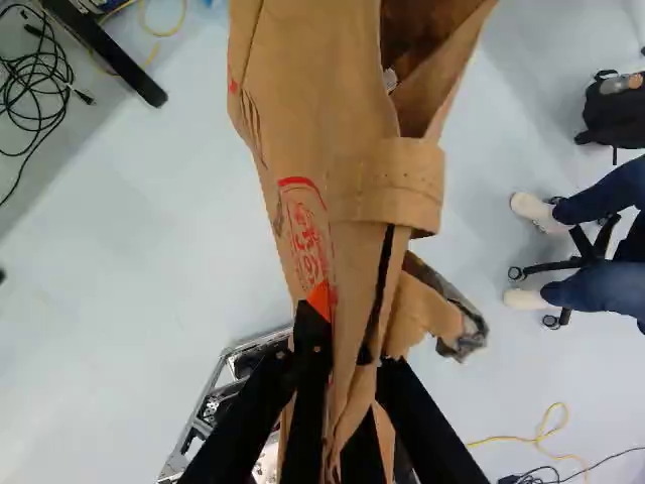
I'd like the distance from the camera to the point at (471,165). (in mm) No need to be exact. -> ~1099 millimeters
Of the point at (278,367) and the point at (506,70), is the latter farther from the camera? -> yes
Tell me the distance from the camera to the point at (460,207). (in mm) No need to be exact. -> ~1114 millimeters
